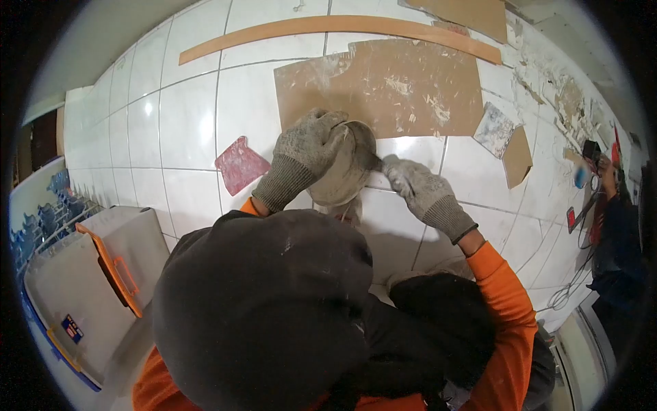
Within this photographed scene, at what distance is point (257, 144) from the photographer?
1.602 ft

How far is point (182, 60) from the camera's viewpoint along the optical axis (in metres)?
0.39

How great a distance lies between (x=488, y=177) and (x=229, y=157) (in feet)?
2.30

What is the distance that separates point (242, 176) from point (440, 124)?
51.5 centimetres

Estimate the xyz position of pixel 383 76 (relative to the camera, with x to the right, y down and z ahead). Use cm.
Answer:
(10.8, -29.8, 37.7)

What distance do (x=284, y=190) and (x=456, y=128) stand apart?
15.88 inches

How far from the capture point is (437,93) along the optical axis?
0.37m

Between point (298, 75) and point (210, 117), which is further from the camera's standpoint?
point (210, 117)

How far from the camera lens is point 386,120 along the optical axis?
41.9 centimetres

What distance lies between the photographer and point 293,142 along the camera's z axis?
0.936 ft

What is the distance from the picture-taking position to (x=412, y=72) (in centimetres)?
36.1

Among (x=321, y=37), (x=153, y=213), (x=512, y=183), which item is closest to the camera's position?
(x=321, y=37)

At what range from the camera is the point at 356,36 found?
1.141ft

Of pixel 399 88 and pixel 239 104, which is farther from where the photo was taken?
pixel 239 104

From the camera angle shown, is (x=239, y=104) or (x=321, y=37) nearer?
(x=321, y=37)

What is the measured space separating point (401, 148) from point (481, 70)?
145.4cm

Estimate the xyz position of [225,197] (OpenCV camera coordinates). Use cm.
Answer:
(-32.4, -4.8, 57.3)

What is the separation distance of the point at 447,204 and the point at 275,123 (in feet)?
1.35

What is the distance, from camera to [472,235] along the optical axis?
301mm

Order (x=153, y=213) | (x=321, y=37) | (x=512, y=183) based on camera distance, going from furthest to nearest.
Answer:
(x=153, y=213) > (x=512, y=183) > (x=321, y=37)

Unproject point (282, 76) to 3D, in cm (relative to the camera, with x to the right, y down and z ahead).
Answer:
(-11.9, -32.0, 40.5)

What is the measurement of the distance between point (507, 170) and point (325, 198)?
489mm

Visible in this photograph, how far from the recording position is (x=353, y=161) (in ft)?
1.51
